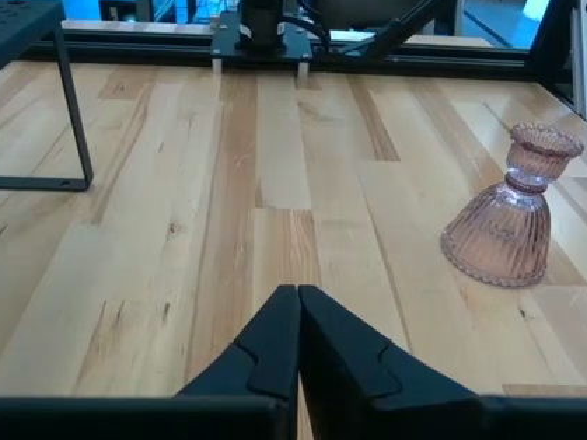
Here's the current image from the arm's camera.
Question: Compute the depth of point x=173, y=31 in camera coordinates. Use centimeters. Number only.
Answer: 65.8

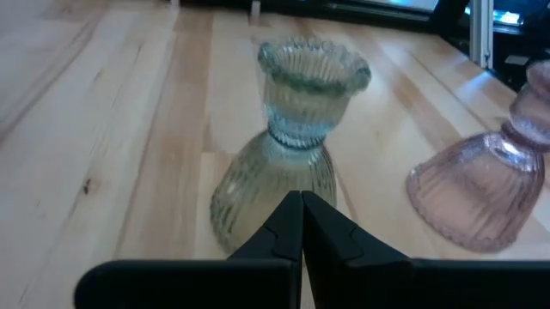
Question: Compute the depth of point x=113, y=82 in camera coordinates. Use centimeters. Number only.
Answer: 22.9

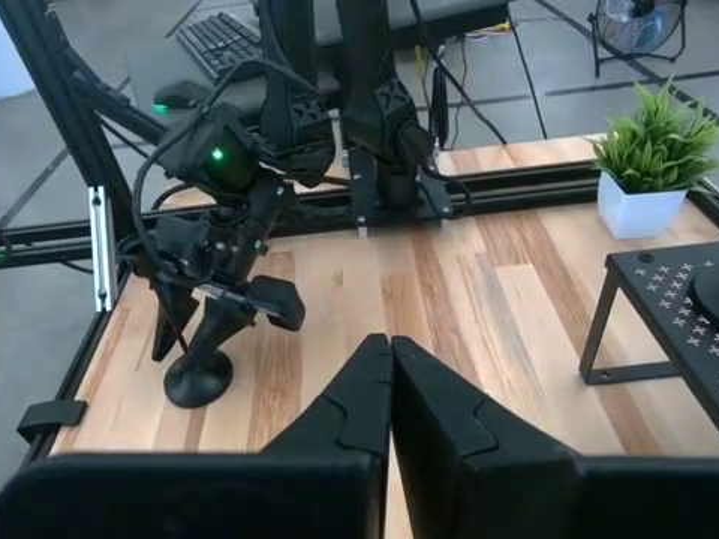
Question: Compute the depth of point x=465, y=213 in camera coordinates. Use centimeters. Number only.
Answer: 63.2

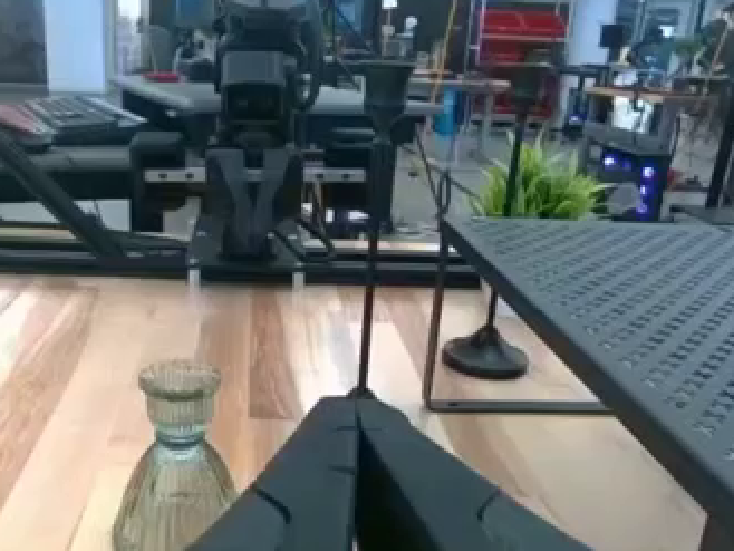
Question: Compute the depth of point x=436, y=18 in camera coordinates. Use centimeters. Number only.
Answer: 409.2

